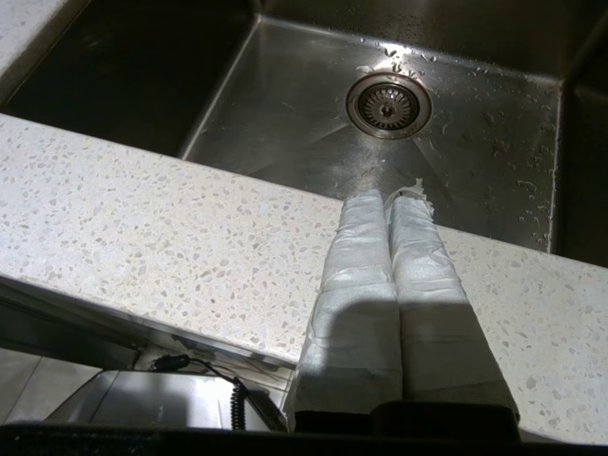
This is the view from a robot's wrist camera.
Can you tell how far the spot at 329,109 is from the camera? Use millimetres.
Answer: 562 mm
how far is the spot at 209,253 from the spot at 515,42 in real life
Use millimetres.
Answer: 514 mm
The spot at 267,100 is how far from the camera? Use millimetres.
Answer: 577 mm
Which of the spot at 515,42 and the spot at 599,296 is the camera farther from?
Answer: The spot at 515,42
